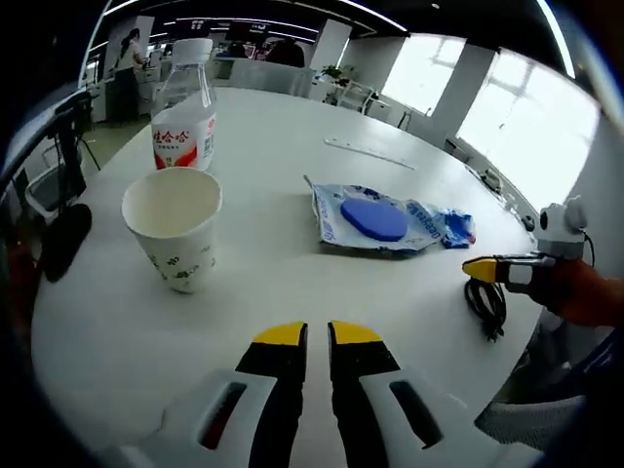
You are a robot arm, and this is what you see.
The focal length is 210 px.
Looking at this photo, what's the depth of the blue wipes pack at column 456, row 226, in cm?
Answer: The camera is 34.8 centimetres from the blue wipes pack at column 456, row 226.
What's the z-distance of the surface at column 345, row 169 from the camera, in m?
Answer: Approximately 0.377 metres.
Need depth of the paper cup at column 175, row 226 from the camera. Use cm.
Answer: Estimated at 13.6 centimetres.
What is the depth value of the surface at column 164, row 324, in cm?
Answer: Roughly 11.3 centimetres.
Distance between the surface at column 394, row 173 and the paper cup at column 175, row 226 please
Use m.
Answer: About 0.454 metres, straight-line.
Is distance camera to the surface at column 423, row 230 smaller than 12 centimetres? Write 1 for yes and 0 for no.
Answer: 0
